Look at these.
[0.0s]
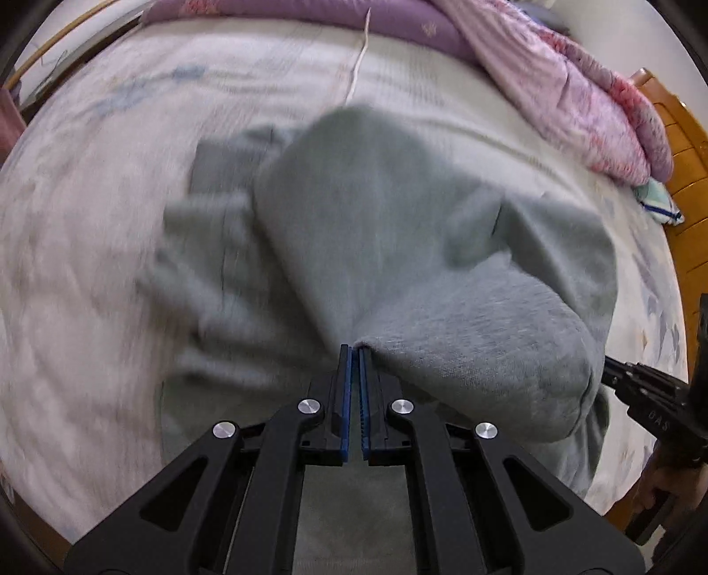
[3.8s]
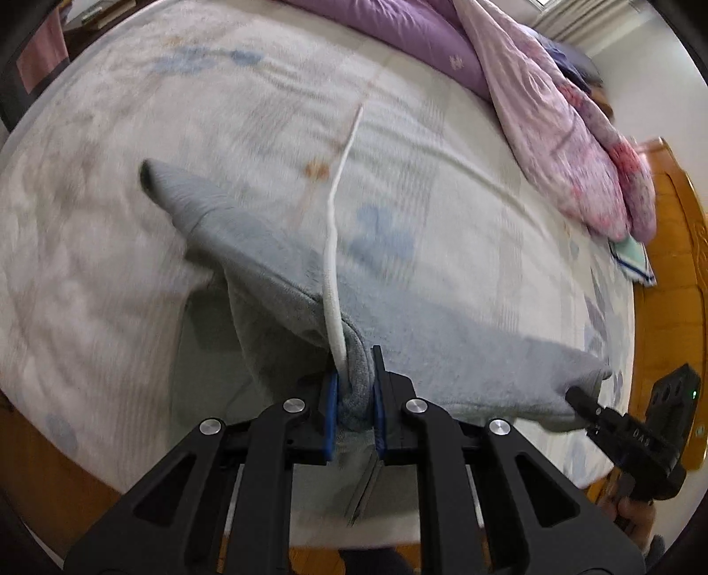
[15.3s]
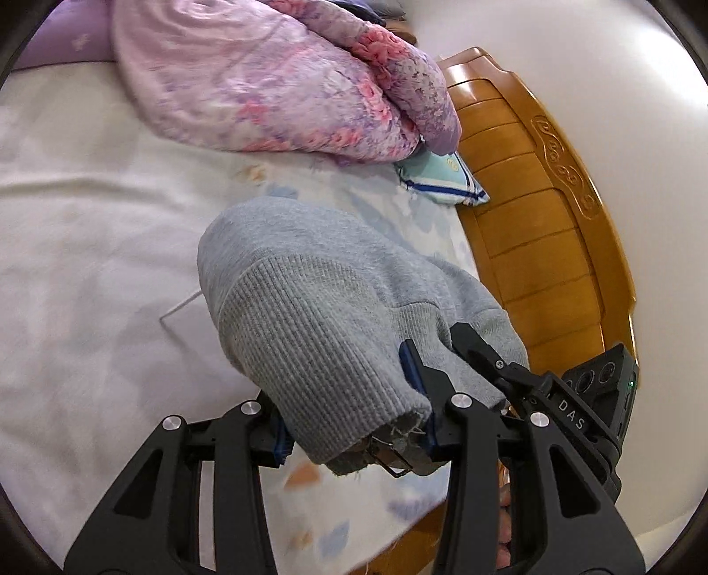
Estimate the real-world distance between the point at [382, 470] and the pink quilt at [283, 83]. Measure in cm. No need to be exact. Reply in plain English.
Close to 66 centimeters.
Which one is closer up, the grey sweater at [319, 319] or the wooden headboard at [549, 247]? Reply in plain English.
The closer one is the grey sweater.
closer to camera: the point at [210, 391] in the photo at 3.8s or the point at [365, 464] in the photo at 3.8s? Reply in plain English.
The point at [210, 391] in the photo at 3.8s is closer.
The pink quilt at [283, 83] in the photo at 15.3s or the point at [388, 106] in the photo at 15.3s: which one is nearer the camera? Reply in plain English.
That would be the pink quilt at [283, 83] in the photo at 15.3s.
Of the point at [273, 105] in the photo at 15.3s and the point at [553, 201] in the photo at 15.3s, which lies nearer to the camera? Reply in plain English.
I'd say the point at [273, 105] in the photo at 15.3s.
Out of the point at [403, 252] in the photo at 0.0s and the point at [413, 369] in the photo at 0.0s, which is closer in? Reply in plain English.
the point at [413, 369] in the photo at 0.0s
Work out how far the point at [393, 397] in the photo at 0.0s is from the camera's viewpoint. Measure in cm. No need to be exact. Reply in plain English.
8 centimeters from the camera.
